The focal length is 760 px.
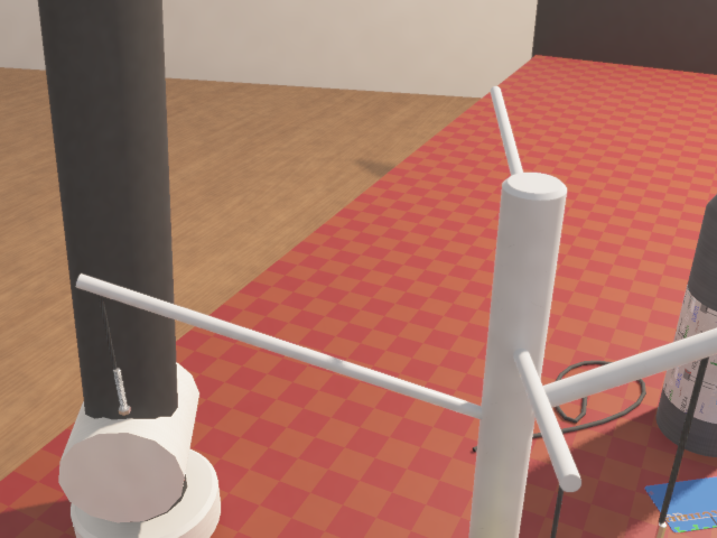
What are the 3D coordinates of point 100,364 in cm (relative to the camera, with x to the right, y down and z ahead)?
(-18.1, 6.7, 53.4)

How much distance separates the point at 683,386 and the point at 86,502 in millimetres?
529

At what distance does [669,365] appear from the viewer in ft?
1.07

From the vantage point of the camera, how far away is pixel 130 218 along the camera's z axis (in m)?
0.48

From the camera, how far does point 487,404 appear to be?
339 millimetres

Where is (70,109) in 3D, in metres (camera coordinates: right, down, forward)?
(-0.169, -0.094, 0.448)

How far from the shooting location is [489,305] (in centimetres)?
95.5

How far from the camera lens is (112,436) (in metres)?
0.55

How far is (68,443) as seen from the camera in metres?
0.56

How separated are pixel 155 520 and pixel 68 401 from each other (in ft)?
4.21

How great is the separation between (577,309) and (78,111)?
67.8 centimetres

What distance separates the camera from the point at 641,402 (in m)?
0.79

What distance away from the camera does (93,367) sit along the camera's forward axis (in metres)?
0.54

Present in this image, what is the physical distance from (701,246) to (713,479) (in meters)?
0.22

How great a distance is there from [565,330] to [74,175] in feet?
2.04

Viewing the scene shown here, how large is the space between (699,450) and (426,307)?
35.8cm

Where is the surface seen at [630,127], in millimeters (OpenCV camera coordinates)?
(564, -294, 1561)

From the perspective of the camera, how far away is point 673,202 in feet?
4.04
